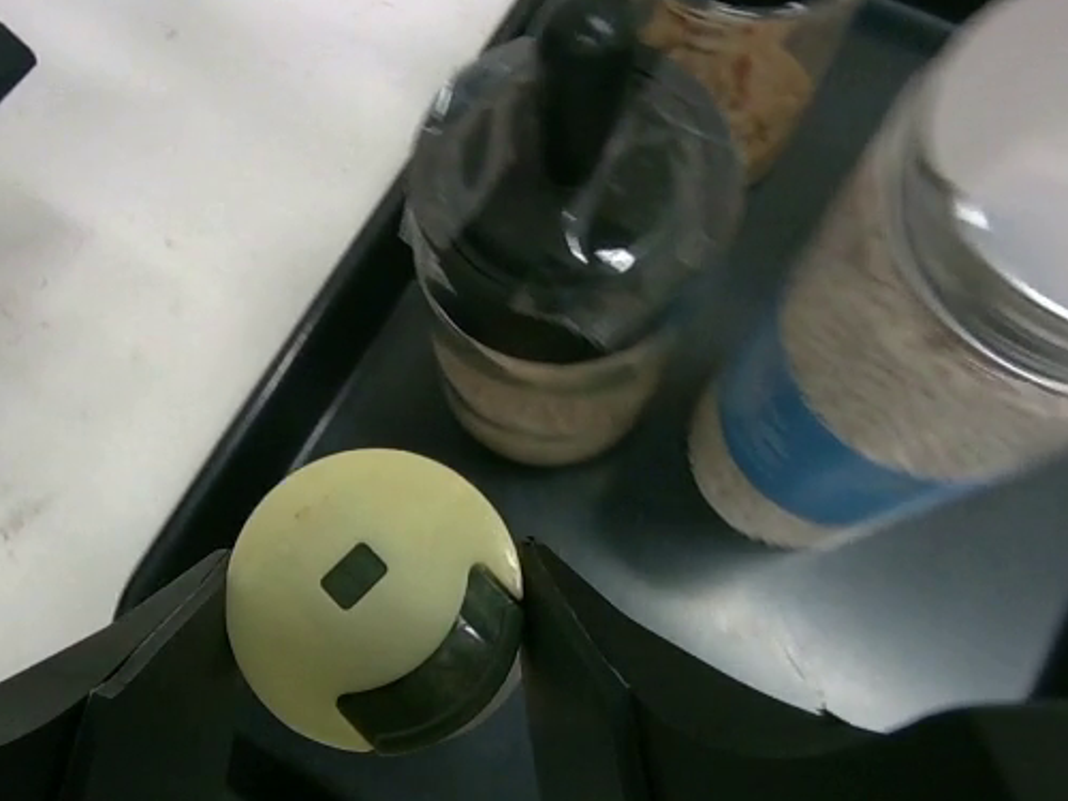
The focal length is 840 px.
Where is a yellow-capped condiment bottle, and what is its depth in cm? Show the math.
Location: (370, 626)
Edges: (374, 449), (374, 752)
Size in pixels = 752 - 449 = 303 px
Actual size: about 4.6 cm
Distance from the camera = focal length * actual size / size in pixels = 840 * 4.6 / 303 = 12.8 cm
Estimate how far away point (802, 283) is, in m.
0.155
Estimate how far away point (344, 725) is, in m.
0.125
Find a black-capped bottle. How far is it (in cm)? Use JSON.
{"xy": [571, 259], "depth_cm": 15.3}
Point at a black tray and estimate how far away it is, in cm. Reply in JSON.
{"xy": [364, 364], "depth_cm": 26.6}
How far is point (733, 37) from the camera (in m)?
0.198
